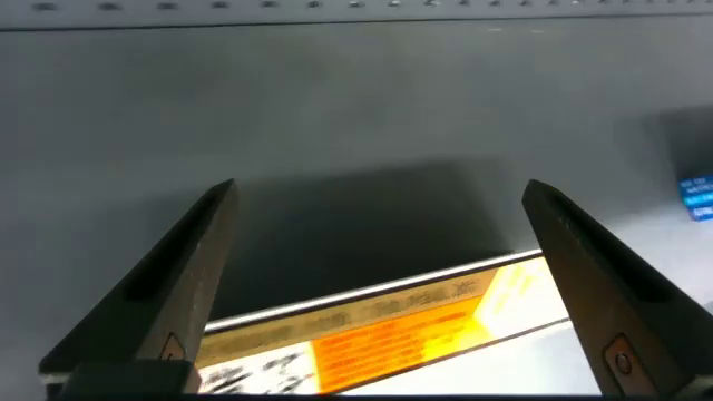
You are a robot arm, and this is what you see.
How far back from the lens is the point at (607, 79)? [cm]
29 cm
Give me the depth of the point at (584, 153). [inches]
10 in
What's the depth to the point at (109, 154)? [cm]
18 cm
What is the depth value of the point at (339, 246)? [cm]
20 cm
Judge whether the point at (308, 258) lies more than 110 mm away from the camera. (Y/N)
Y
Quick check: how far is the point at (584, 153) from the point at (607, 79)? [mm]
78 mm
